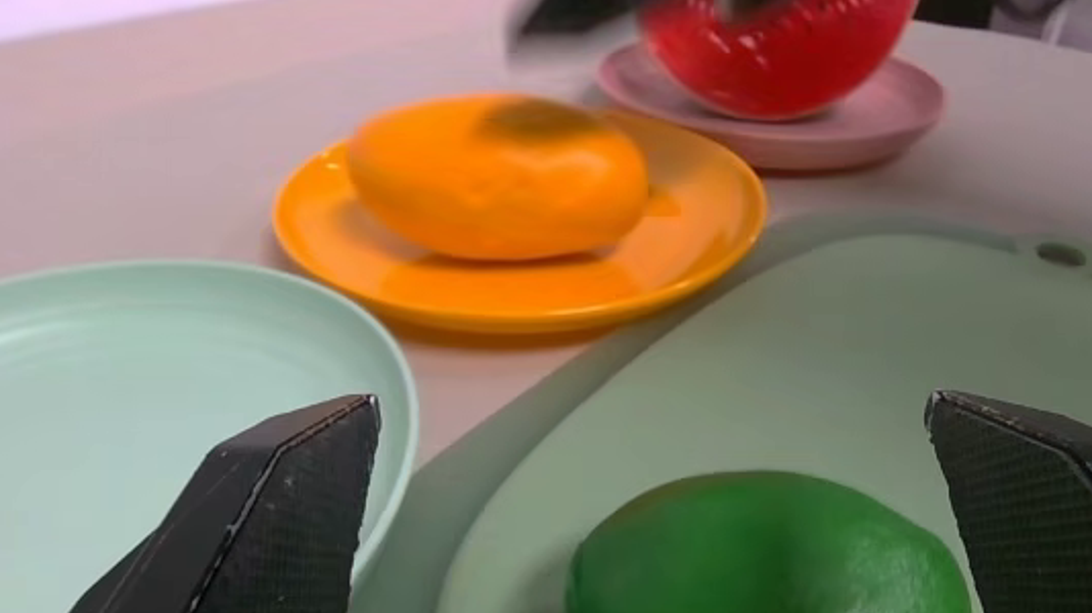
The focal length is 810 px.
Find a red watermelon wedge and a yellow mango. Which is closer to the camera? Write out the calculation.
Red watermelon wedge: at (790, 41), depth: about 41.7 cm
Yellow mango: at (497, 176), depth: about 28.2 cm
Comparison: 28.2 < 41.7
Closer: yellow mango
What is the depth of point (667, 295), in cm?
27.3
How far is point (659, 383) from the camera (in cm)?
24.7
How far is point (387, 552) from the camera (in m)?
0.196
